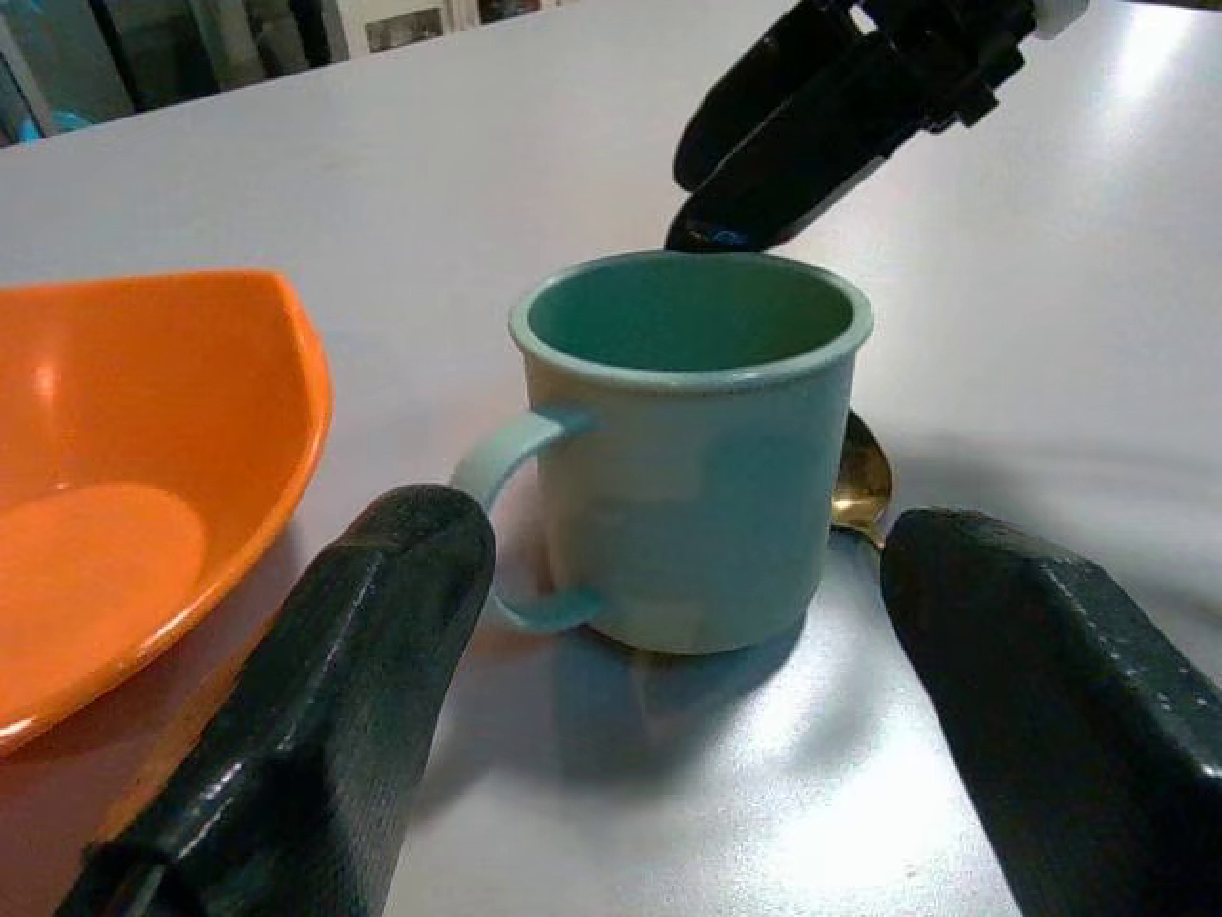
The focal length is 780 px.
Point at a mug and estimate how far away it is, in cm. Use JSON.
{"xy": [688, 449], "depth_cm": 16.2}
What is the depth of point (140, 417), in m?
0.250
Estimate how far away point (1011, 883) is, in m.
0.075
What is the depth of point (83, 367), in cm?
25.0
